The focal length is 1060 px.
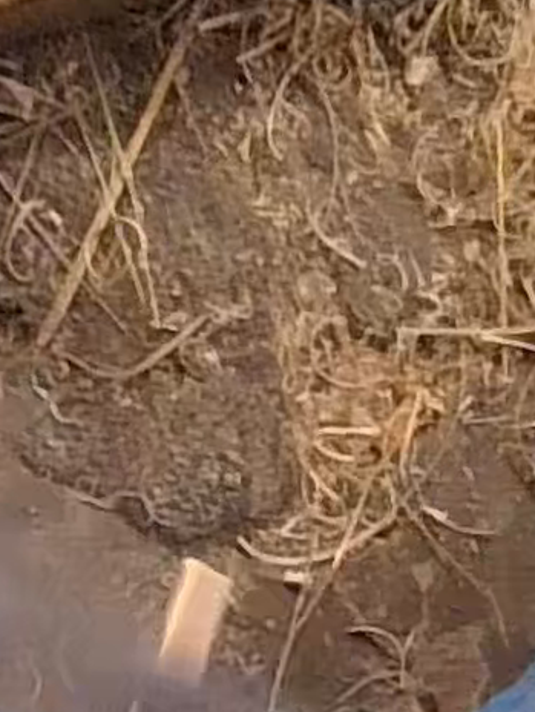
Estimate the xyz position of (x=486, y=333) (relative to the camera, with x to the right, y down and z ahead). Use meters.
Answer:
(0.115, -0.012, 0.547)

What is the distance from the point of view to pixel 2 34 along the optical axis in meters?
0.530

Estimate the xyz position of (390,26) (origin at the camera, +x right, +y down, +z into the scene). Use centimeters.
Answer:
(6.3, -16.8, 54.2)

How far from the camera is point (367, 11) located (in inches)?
21.31

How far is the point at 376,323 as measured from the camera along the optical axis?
54.4cm

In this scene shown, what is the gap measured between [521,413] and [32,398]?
25.0 cm

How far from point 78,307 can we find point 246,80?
0.142 metres

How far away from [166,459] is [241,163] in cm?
15.4

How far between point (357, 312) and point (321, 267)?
0.098ft

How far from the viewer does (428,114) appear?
21.47 inches

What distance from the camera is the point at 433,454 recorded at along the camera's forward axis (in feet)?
1.790

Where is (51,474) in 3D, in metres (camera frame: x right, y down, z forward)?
(-0.106, 0.059, 0.531)

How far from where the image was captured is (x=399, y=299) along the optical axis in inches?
21.40

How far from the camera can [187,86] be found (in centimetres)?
53.8

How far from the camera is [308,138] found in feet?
1.790

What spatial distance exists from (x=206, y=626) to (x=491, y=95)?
351 mm

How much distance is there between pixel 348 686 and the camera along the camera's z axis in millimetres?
539

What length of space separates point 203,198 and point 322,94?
0.269ft
